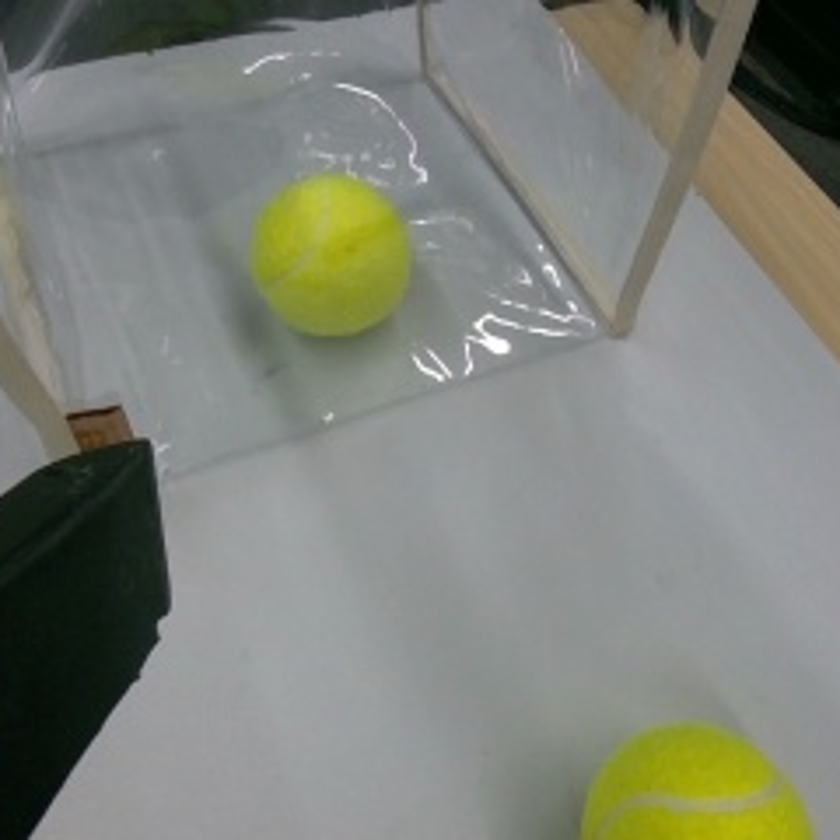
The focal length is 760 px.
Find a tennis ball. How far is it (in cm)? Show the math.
Position in the image: (687, 785)
Opposite edges: (596, 782), (785, 782)
Apparent span = 785 − 596 = 189 px
Physical span ≈ 5.3 cm
Distance = focal length × physical span / apparent span = 760 × 5.3 / 189 = 21.3 cm
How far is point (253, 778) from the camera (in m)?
0.249
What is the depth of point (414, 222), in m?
0.384
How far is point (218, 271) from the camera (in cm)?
35.5
